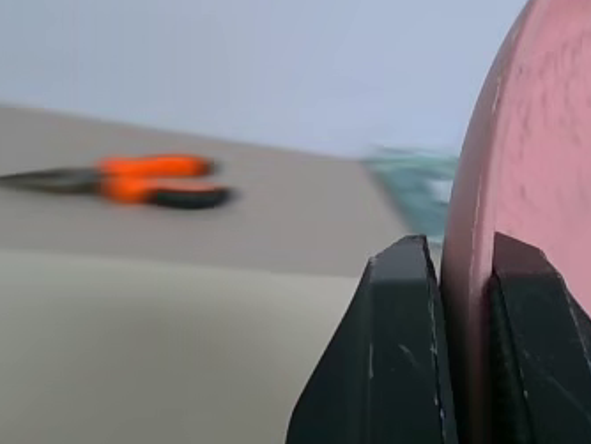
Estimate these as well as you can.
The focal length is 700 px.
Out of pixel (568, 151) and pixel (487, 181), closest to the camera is pixel (487, 181).
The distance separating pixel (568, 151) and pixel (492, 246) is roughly sixty-six millimetres.
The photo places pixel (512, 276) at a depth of seventy-five millimetres.
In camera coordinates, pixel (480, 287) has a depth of seventy-six millimetres.
